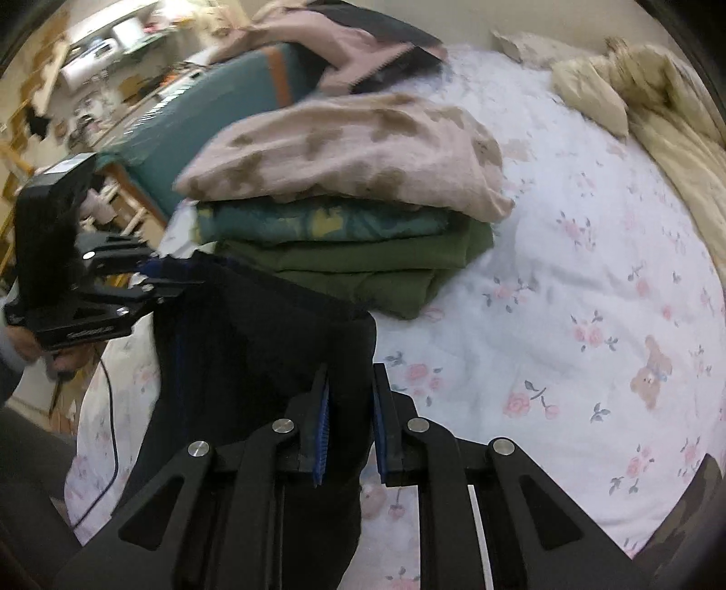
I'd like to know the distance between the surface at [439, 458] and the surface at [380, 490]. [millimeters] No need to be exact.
148
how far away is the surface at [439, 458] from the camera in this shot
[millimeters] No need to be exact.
62
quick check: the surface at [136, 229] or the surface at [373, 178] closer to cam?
surface at [373, 178]
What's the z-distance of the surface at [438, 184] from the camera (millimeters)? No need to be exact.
172
